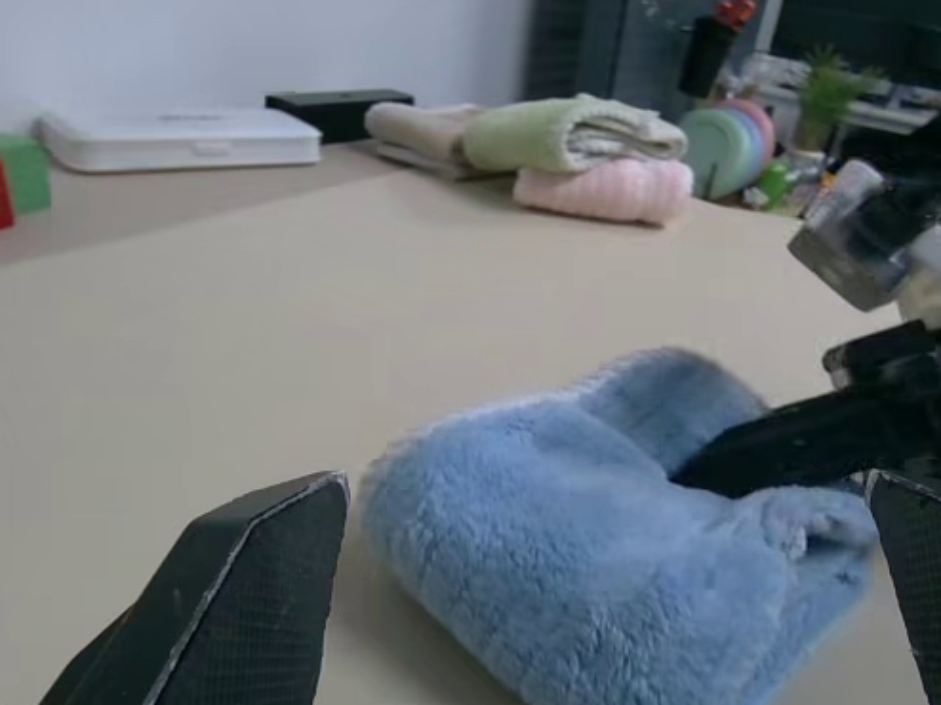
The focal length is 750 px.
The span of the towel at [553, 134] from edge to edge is 6 cm.
